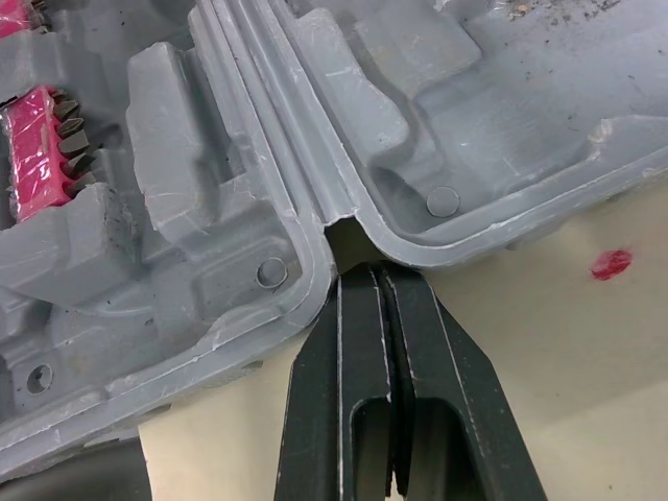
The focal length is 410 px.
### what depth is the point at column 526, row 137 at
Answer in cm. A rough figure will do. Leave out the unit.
10

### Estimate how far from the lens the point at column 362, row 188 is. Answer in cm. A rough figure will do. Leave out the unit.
9

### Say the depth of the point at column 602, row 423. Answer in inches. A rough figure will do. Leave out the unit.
3

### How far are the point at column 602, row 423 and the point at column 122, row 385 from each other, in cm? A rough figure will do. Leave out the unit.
11

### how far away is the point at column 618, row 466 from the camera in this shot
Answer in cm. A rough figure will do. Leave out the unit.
8

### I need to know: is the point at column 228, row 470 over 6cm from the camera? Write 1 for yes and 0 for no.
1

